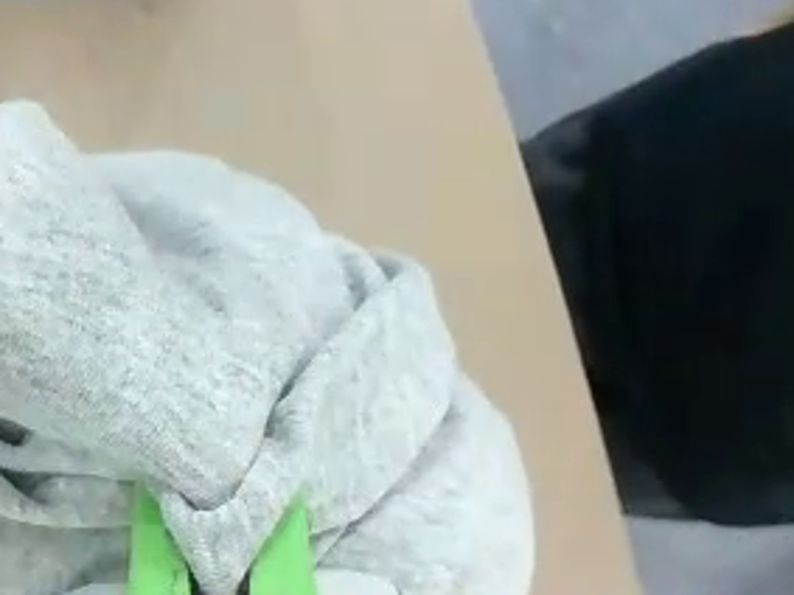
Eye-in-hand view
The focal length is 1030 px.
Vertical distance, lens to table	0.489 m
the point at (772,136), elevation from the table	0.084 m
